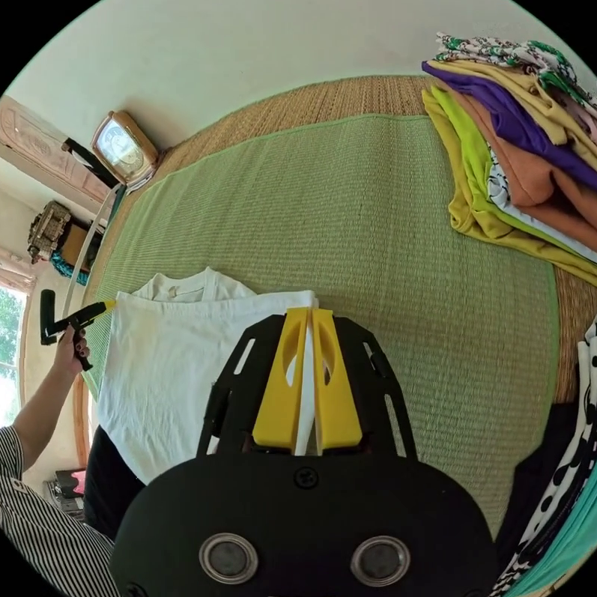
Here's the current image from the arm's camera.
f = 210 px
### Of the spot at [134, 194] and the spot at [188, 417], which one is farther from the camera?
A) the spot at [188, 417]
B) the spot at [134, 194]
B) the spot at [134, 194]

### What's the depth to the spot at [431, 299]?
A) 23 cm
B) 16 cm
A) 23 cm

### i need the depth for the spot at [195, 195]
A) 26 cm
B) 54 cm
B) 54 cm

### Find the distance between the spot at [136, 263] and the camera.
A) 125 cm
B) 261 cm
C) 60 cm
C) 60 cm

